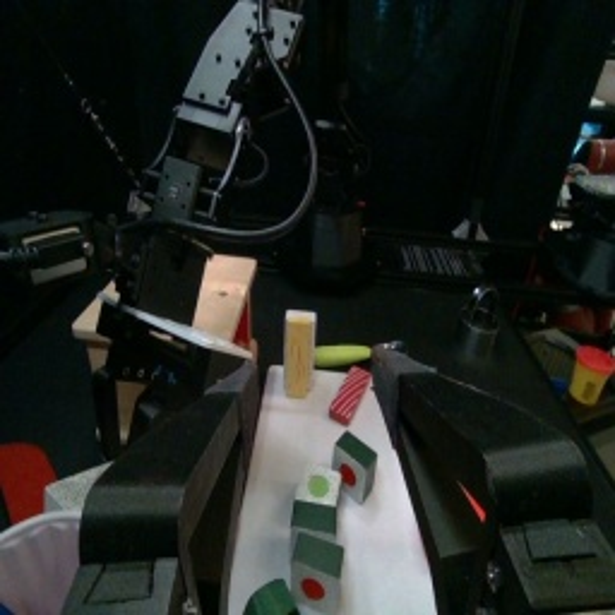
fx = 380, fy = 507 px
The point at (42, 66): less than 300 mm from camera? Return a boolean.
false
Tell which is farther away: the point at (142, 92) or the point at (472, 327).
point at (142, 92)
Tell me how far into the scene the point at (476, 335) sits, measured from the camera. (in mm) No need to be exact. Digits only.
550
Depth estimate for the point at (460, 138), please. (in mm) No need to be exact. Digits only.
850
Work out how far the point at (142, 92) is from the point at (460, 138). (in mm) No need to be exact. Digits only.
707
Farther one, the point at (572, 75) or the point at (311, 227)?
point at (572, 75)
